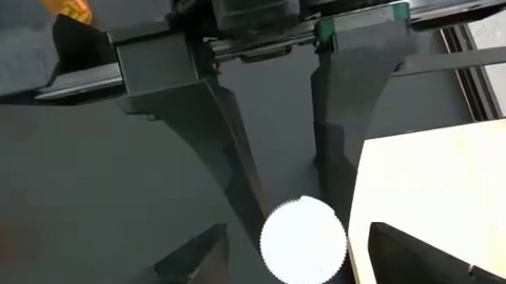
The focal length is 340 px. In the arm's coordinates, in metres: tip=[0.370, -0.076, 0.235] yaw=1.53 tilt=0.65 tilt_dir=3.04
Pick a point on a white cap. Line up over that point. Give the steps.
White cap: pixel (304, 242)
Going straight down, the gripper lands at: (298, 235)
Error right in the picture: about 0.001 m
Error up in the picture: about -0.003 m
Picture right, in the arm's axes = (cos(yaw), sin(yaw)) = (cos(1.53), sin(1.53)) = (0.041, 0.999)
Picture up, in the arm's axes = (-sin(yaw), cos(yaw)) = (-0.999, 0.041)
Move = error right * picture right + error up * picture up = 0.001 * (0.041, 0.999) + (-0.003) * (-0.999, 0.041) = (0.003, 0.001) m
Goal = tip + move = (0.370, -0.076) + (0.003, 0.001) = (0.373, -0.075) m
Length of the move = sqrt(0.003^2 + 0.001^2) = 0.003 m
Lined up before the move (within 0.02 m)? 0.003 < 0.02, so yes
